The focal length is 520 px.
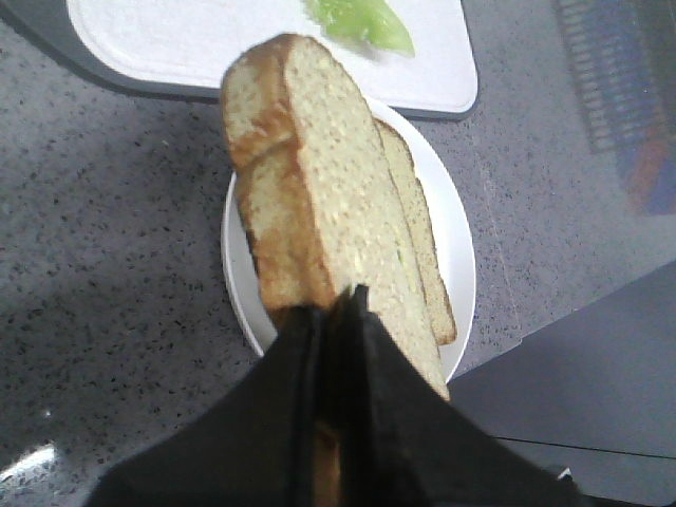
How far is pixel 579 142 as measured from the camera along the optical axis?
0.54 meters

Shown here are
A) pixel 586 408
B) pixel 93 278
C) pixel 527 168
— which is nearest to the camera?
pixel 93 278

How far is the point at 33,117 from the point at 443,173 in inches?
9.30

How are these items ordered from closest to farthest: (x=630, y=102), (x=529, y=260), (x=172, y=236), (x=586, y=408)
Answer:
(x=172, y=236)
(x=529, y=260)
(x=630, y=102)
(x=586, y=408)

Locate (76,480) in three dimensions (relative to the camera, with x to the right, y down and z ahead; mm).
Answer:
(-98, 94, 195)

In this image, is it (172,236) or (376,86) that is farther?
(376,86)

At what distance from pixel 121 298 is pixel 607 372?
105.2cm

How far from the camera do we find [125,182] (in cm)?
22.9

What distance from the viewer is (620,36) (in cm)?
68.8

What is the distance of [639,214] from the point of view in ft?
1.99

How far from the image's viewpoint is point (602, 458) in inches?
42.62

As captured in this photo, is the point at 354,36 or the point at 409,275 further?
the point at 354,36

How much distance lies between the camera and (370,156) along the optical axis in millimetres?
164

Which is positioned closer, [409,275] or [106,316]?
[409,275]

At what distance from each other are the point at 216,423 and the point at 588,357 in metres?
1.12

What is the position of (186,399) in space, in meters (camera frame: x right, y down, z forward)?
(-0.067, 0.074, 0.228)

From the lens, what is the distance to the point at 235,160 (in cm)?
12.9

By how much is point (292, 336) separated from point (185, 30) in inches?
8.11

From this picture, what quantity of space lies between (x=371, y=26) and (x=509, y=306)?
231 mm

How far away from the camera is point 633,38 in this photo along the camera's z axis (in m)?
0.72

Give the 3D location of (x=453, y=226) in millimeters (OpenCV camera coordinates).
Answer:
(77, -2, 349)

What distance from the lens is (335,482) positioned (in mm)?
111
